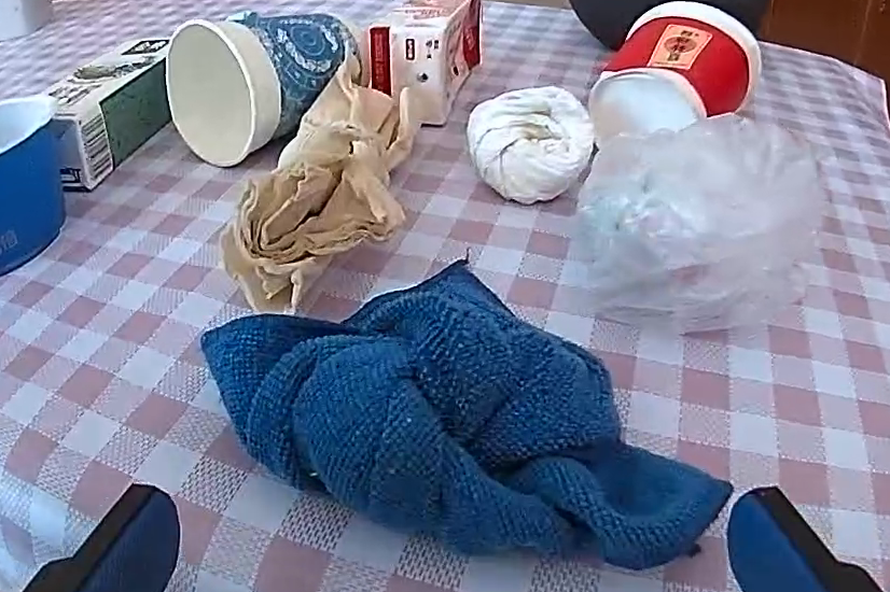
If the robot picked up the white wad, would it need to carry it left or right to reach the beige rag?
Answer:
left
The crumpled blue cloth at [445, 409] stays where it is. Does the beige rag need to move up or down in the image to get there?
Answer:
down
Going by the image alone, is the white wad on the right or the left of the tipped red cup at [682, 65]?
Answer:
left
